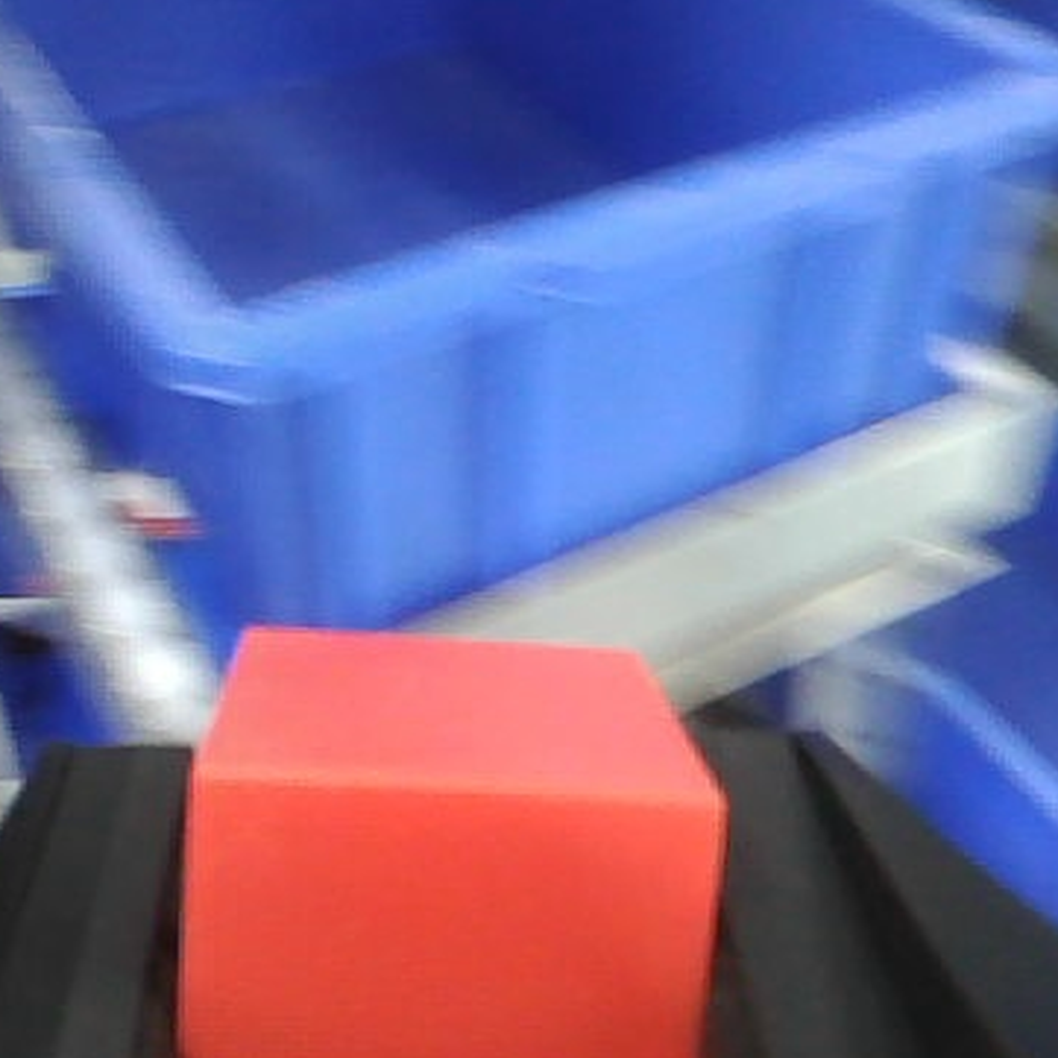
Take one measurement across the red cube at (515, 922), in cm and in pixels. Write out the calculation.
True span ≈ 3.4 cm
Edge pixels: (185, 908), (712, 931)
Span in pixels = √((712 - 185)² + (931 - 908)²) = 528 px
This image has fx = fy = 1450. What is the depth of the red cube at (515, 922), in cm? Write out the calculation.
Distance = focal length × true span / span in pixels = 1450 × 3.4 / 528 = 9.3 cm
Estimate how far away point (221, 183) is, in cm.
80.1
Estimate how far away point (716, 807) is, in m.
0.092
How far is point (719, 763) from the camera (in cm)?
10.6
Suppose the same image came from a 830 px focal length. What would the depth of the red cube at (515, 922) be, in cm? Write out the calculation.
Distance = focal length × true span / span in pixels = 830 × 3.4 / 528 = 5.3 cm
